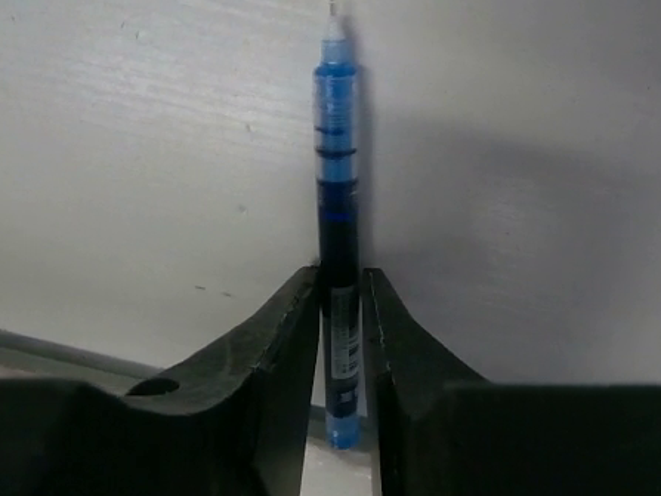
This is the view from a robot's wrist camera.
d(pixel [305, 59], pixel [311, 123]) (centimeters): 1.4
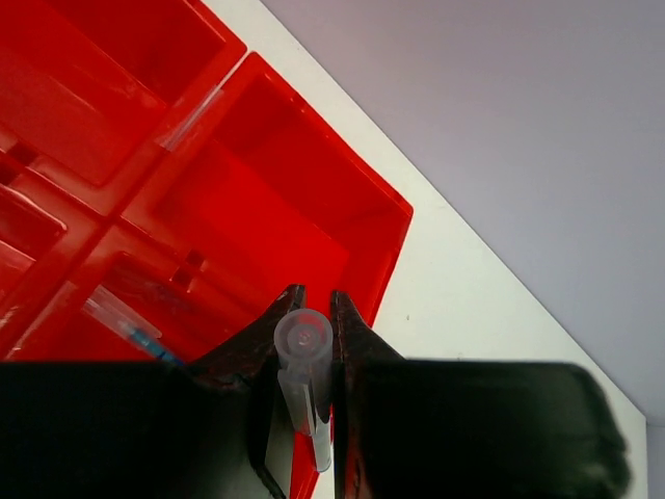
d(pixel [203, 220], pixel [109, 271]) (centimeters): 11.1
